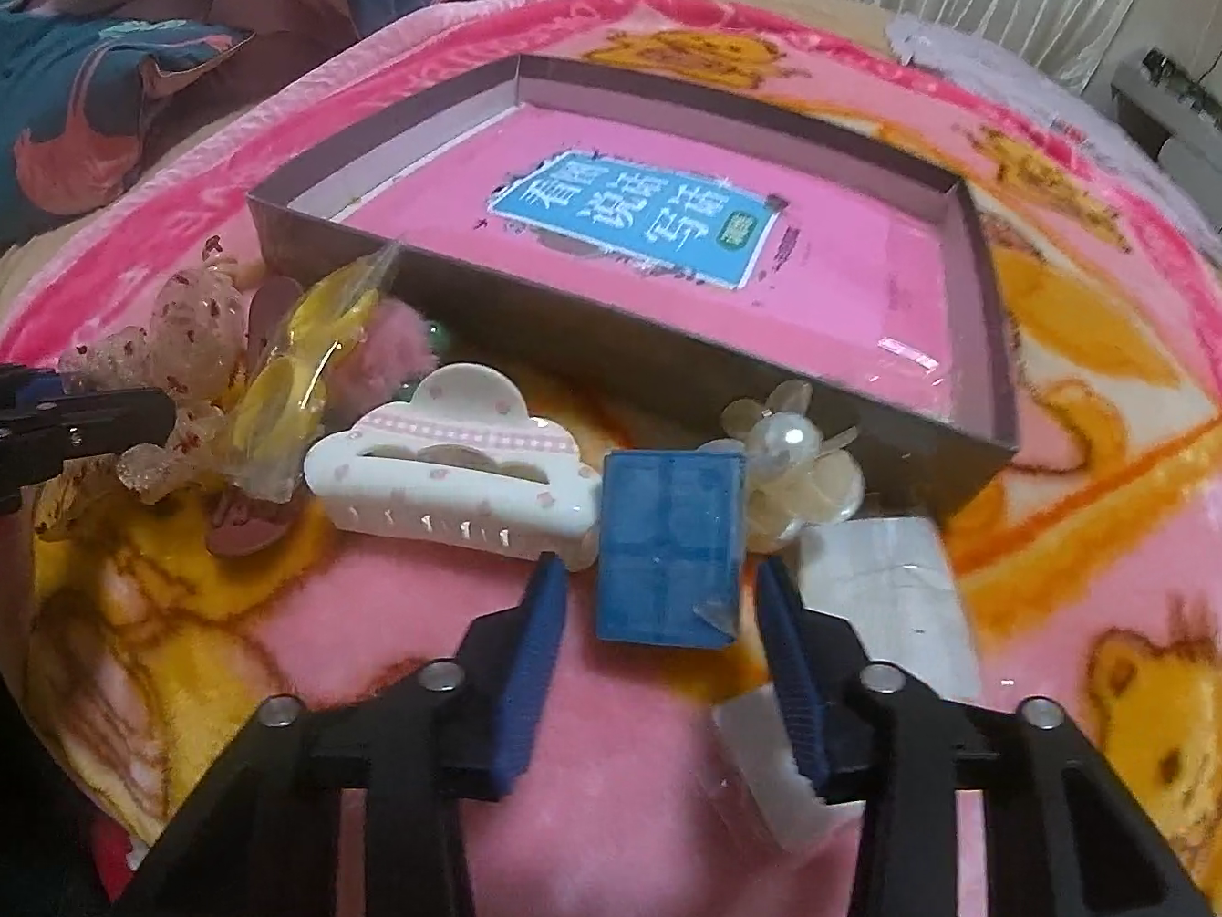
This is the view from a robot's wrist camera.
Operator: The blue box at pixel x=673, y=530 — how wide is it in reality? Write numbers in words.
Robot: three centimetres
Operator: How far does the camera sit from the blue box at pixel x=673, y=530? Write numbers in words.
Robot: twelve centimetres
